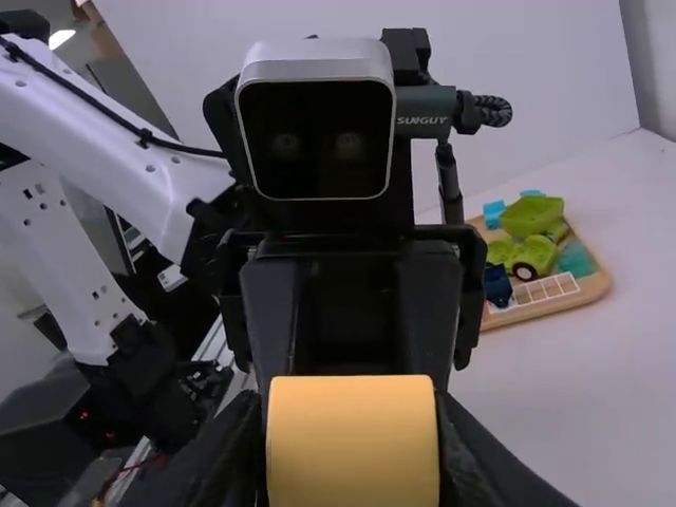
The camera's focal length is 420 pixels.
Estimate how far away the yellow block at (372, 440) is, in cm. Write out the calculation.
Physical size ≈ 3.2 cm
Edges: (267, 440), (437, 440)
Size in the image = 437 − 267 = 170 px
Distance from the camera = focal length × physical size ÷ size in the image = 420 × 3.2 ÷ 170 = 7.9 cm
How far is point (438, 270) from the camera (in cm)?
13.3
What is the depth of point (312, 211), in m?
0.155
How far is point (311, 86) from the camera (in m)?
0.107
